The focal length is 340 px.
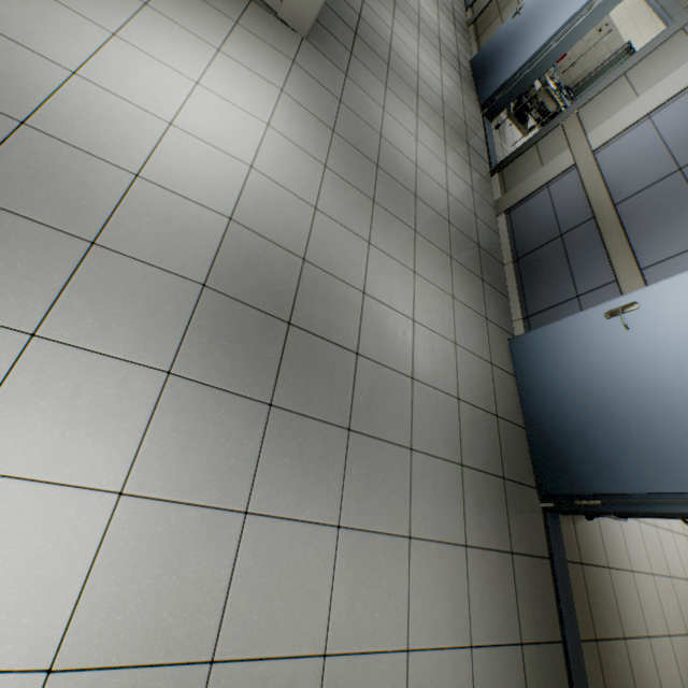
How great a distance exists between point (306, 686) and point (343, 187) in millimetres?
3015

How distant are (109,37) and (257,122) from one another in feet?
3.10

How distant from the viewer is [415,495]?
6.93 feet

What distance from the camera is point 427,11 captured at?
6070 millimetres

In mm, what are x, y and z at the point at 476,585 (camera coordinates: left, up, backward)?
(-828, -1506, -2146)

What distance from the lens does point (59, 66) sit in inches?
73.8

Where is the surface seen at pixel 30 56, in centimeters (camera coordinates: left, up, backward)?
(165, 152, -181)

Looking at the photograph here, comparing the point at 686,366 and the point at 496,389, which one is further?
the point at 496,389

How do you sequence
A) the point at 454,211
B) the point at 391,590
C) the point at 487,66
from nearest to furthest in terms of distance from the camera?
the point at 391,590 < the point at 454,211 < the point at 487,66

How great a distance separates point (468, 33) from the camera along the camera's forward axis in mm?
7312

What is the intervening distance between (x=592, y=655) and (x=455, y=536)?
5.37 ft

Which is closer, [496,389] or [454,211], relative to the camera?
[496,389]

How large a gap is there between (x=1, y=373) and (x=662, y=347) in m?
3.69

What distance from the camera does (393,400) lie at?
7.50ft

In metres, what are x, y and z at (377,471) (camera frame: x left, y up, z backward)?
(-0.20, -0.74, -2.01)

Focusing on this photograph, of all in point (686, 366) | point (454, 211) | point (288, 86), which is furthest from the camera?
point (454, 211)

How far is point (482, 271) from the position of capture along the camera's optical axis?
3.73 m

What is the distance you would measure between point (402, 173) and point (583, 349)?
2324mm

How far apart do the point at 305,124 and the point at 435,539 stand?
10.4ft

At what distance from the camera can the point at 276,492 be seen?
163 cm

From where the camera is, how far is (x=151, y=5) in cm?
241

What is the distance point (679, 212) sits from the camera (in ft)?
9.25

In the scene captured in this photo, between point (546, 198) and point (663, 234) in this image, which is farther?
point (546, 198)
